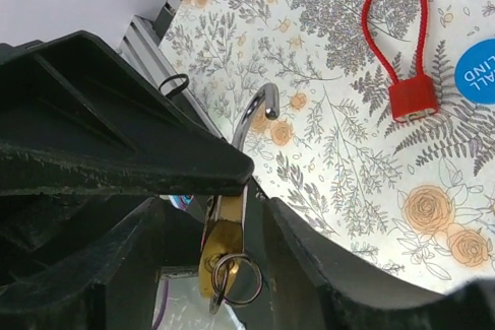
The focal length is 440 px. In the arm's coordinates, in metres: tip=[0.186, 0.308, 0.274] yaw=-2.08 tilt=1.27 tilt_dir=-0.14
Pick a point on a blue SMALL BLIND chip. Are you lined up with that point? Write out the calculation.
Blue SMALL BLIND chip: pixel (491, 70)
Going straight down, the gripper lands at: (213, 204)
Error right in the picture ≈ 0.017 m
Error up in the picture ≈ 0.115 m
Picture right, in the arm's axes = (cos(yaw), sin(yaw)) = (cos(-2.08), sin(-2.08)) = (-0.487, -0.873)
Picture up, in the arm's axes = (-sin(yaw), cos(yaw)) = (0.873, -0.487)
Move = error right × picture right + error up × picture up = 0.017 × (-0.487, -0.873) + 0.115 × (0.873, -0.487) = (0.092, -0.071) m
New position = tip + move = (0.186, 0.308) + (0.092, -0.071) = (0.278, 0.237) m
Distance to move = √(0.092² + (-0.071)²) = 0.116 m
Lined up (within 0.02 m)? 0.116 ≥ 0.02, so no
